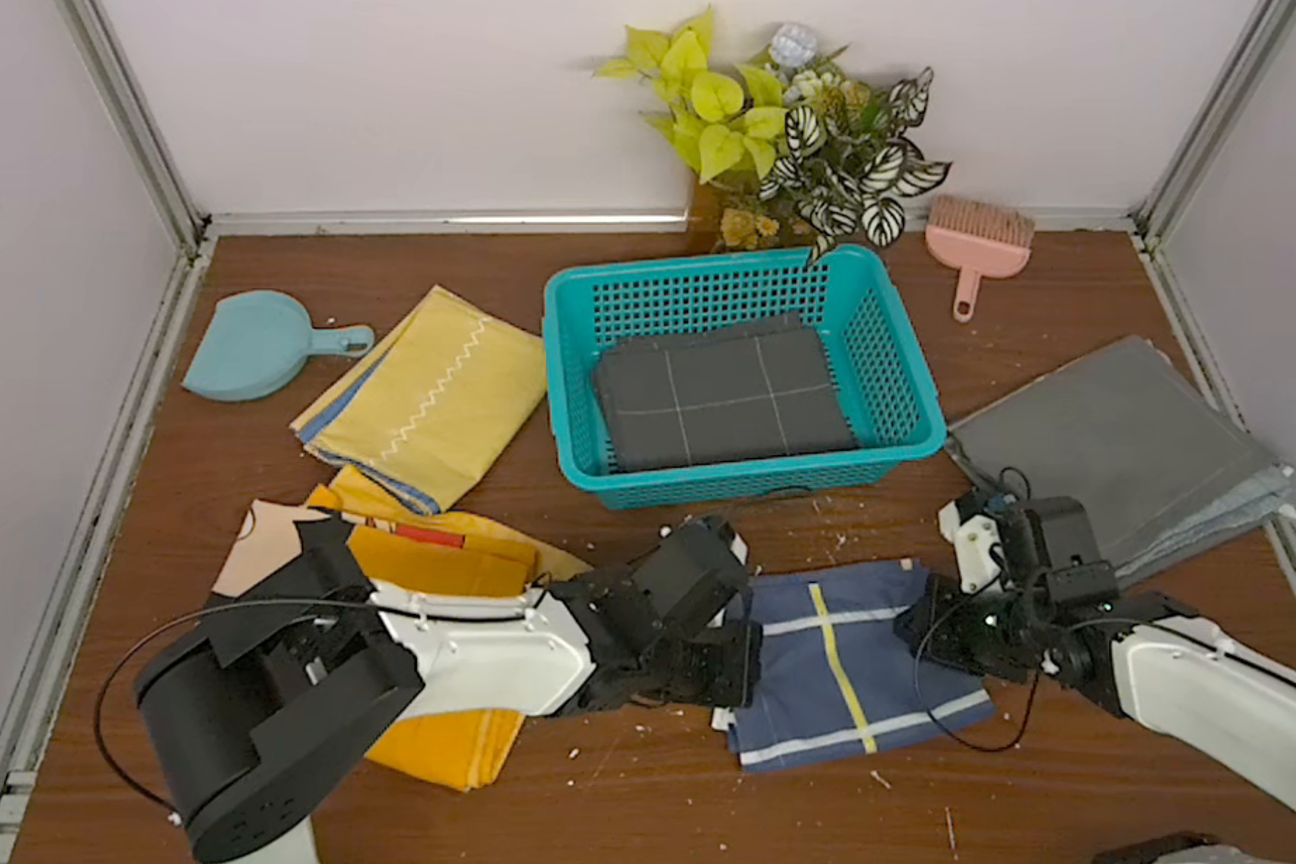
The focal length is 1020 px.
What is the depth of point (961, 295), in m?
1.153
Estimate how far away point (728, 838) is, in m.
0.809
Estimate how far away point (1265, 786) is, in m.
0.528
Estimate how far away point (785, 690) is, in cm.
85.9
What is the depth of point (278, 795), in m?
0.453
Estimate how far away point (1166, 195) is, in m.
1.209
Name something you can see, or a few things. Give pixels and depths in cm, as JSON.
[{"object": "dark grey checked pillowcase", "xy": [758, 387], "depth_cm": 106.7}, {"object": "teal plastic perforated basket", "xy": [792, 368], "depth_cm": 107.5}, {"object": "olive yellow zigzag pillowcase", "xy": [420, 412], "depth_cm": 105.0}, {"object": "artificial potted plant", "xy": [764, 180], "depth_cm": 93.2}]
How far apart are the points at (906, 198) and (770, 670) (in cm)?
44.9
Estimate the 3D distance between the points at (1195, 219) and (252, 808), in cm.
118.7
